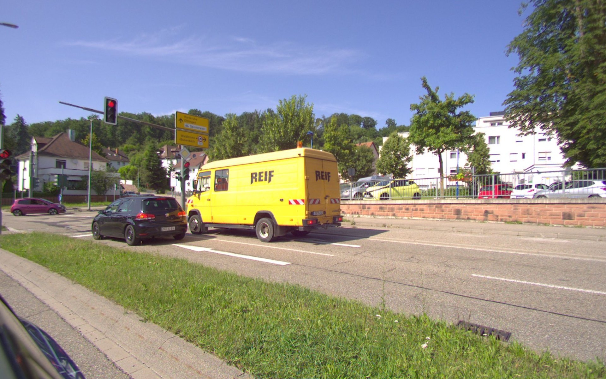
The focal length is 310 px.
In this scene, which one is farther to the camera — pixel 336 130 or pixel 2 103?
pixel 2 103

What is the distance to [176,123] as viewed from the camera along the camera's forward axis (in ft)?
61.9

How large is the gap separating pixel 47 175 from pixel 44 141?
31.5 feet

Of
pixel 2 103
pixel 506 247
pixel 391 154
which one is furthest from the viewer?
pixel 2 103

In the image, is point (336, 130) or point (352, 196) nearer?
point (352, 196)

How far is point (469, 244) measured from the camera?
28.1ft

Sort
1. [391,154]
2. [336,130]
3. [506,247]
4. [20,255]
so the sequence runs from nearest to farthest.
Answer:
[20,255], [506,247], [336,130], [391,154]

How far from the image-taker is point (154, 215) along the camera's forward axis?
9.40 m

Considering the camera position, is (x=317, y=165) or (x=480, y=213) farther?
(x=480, y=213)

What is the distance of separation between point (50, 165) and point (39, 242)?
53.5 m

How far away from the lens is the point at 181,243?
382 inches

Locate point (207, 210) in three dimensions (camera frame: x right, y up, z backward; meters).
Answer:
(-3.32, -0.80, -11.52)

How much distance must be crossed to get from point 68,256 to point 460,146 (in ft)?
53.9

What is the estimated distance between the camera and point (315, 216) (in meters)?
9.10

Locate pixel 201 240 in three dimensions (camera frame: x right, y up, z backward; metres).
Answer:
(-3.17, -1.66, -10.37)

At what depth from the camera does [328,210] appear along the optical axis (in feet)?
31.7

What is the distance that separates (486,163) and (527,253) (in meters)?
41.2

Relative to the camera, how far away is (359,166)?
169 feet

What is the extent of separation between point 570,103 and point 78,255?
31363 mm

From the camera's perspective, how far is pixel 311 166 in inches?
361

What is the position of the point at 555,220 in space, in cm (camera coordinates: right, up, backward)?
(963, -117, -1179)

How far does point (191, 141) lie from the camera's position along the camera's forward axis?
64.2 ft

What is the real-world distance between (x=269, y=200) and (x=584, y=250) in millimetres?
8007
